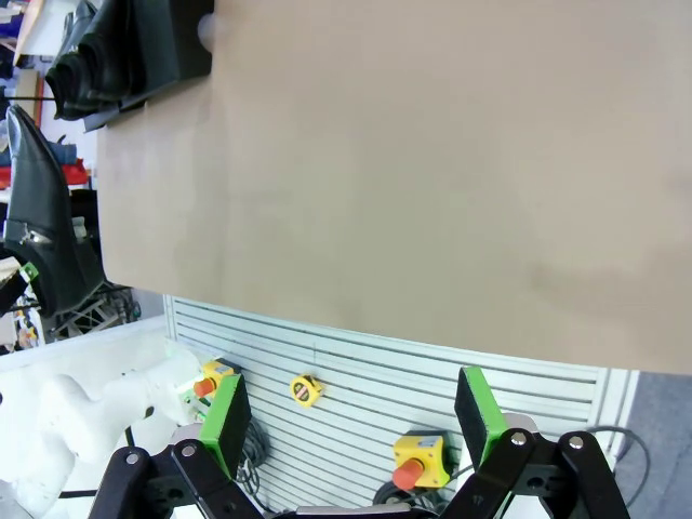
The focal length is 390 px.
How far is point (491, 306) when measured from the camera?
37.6 centimetres

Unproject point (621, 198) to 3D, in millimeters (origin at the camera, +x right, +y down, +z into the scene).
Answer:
(247, -61, 289)

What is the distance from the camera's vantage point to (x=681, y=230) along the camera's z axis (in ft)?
0.848

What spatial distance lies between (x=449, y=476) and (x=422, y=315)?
0.333 meters

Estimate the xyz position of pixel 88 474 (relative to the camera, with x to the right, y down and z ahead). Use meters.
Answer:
(-1.053, 0.849, 1.191)

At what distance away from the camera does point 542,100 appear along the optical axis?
31.4 centimetres

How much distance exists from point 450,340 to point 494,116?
0.236 meters

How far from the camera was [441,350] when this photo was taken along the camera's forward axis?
22.15 inches

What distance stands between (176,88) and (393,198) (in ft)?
1.563

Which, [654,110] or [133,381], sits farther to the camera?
[133,381]

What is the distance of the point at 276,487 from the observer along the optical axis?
85.5 cm

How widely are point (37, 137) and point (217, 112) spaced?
0.934ft

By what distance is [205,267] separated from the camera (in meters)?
0.625

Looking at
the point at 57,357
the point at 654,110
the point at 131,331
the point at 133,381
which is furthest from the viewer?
the point at 131,331

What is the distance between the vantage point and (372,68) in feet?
1.330

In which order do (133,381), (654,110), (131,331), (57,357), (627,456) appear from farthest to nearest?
(131,331) → (57,357) → (133,381) → (627,456) → (654,110)

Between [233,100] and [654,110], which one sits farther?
[233,100]

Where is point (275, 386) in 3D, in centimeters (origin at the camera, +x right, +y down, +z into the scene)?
(-14.8, 25.1, 78.5)

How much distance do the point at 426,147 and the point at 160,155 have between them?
52.0 centimetres

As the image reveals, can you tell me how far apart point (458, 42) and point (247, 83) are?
311mm

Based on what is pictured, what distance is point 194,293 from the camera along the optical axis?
0.656 m

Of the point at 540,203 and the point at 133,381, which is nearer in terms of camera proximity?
the point at 540,203

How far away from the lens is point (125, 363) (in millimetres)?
1754
